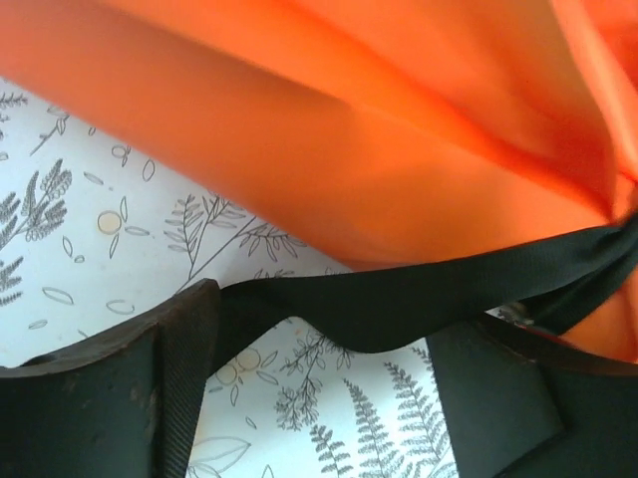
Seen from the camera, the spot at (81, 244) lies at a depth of 15.3 centimetres.
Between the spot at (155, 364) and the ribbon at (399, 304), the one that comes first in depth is the spot at (155, 364).
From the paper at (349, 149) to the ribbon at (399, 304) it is 5.1 centimetres.
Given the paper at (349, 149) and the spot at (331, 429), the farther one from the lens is the spot at (331, 429).
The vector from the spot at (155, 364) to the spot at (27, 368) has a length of 3.2 centimetres.
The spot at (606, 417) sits 5.4 centimetres from the camera.
